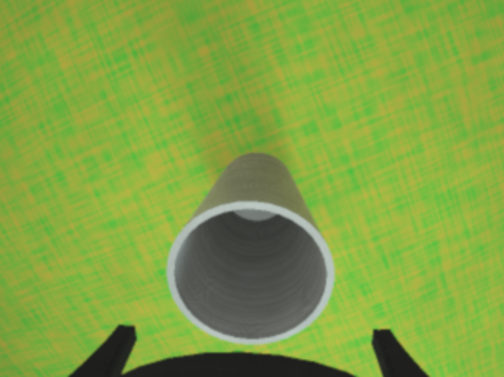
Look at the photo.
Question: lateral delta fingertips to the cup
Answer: 0.5 cm to the left, approximately.

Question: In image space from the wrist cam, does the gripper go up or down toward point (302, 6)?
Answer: Go up to aim at point (302, 6).

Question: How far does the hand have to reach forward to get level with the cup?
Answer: Looks like 10.9 cm.

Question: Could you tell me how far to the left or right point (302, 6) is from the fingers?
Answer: It's 2.4 cm to the right.

